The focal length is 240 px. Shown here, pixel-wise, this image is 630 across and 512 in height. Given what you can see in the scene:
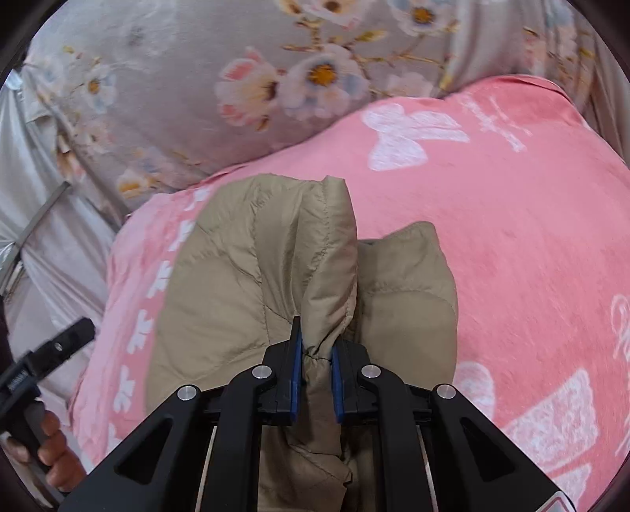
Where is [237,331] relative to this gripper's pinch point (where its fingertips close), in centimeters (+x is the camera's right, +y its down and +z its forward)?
(-4.7, 0.3, 0.5)

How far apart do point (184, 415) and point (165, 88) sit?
0.678m

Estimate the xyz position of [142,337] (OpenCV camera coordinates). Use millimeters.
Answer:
(-381, 158, 417)

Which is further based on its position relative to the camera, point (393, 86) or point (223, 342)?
point (393, 86)

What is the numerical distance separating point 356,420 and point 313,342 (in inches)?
1.52

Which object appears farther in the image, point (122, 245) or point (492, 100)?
point (122, 245)

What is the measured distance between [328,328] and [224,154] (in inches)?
27.57

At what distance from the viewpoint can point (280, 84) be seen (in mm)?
448

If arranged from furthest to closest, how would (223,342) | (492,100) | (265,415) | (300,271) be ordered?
1. (492,100)
2. (223,342)
3. (300,271)
4. (265,415)

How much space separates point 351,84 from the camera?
479 mm

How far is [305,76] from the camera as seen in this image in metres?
0.443

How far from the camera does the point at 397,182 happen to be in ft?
1.160

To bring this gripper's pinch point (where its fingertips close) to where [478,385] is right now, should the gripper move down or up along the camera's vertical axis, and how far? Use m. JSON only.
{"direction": "down", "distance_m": 0.067}

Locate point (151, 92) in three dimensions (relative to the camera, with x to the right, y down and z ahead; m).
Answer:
(-0.421, -0.440, 0.395)

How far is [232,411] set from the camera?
57 mm

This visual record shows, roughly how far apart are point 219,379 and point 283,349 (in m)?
0.060

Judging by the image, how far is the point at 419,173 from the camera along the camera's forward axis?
0.347 metres

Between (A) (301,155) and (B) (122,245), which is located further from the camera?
(B) (122,245)

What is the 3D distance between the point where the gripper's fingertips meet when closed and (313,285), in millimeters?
41

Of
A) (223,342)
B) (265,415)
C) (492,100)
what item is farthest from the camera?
(492,100)

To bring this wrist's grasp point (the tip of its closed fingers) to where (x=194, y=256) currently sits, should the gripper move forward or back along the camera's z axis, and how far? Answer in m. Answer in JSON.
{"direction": "forward", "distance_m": 0.052}

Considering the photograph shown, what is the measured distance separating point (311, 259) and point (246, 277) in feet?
0.197

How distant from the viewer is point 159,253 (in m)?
0.617

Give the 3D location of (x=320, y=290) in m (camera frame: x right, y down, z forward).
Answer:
(0.002, 0.010, 0.098)

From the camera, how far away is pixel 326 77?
454 mm

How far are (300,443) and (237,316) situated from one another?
0.270ft

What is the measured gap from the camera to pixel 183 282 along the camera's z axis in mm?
173
